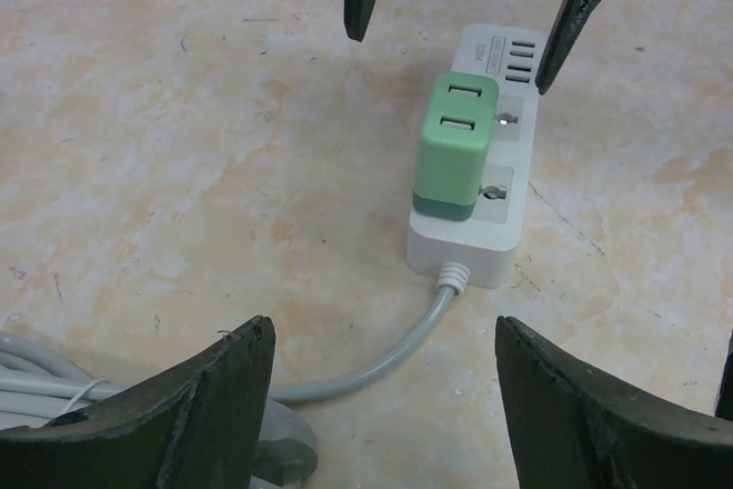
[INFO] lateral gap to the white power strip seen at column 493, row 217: Right by 5 cm.
